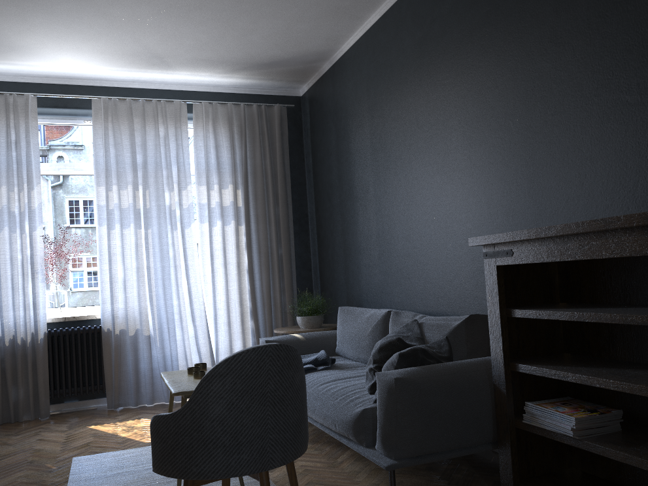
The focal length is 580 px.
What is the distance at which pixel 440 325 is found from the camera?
3.15 metres

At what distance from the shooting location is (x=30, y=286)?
4931mm

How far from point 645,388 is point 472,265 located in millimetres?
1568

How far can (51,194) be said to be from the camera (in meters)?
5.39

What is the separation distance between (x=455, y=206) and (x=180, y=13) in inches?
95.4

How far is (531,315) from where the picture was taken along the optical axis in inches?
93.3

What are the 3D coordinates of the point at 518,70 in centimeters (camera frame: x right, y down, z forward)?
(99, -88, 297)

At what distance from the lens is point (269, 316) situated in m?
5.58

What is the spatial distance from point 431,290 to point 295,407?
187 cm

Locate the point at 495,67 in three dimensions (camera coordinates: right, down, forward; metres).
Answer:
(0.92, -0.95, 3.14)

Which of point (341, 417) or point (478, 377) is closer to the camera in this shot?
point (478, 377)

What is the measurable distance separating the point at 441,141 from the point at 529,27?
0.92 meters

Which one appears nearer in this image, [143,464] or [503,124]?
[503,124]

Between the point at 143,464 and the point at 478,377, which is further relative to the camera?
the point at 143,464

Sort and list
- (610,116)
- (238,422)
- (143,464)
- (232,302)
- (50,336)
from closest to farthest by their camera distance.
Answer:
(238,422) → (610,116) → (143,464) → (50,336) → (232,302)

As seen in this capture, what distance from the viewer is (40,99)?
206 inches

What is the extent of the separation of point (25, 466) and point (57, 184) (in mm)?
2767

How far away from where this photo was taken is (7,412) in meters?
4.79

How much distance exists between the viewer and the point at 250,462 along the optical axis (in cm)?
203

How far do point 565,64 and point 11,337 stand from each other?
4600 mm

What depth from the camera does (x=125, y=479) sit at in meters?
3.14

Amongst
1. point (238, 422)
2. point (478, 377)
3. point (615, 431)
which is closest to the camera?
point (238, 422)

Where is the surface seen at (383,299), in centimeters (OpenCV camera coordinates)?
(46, 44, 450)
